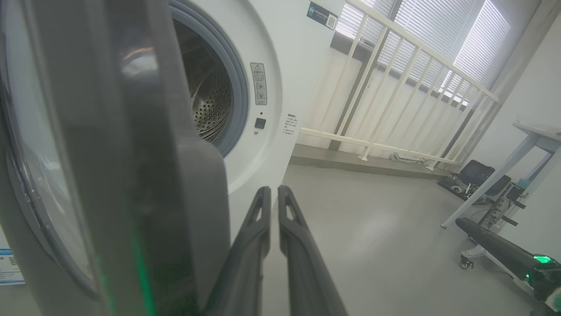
<question>Give an estimate of the distance between the white railing near (x=372, y=145) and point (x=248, y=175). Answer in a sentence.</question>
<answer>Taking depth into account, the white railing near (x=372, y=145) and point (x=248, y=175) are 1.61 m apart.</answer>
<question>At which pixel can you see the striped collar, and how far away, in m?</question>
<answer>I can't answer that: there isn't a striped collar in the photo.</answer>
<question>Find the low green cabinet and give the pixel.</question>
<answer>I can't spot any low green cabinet.</answer>
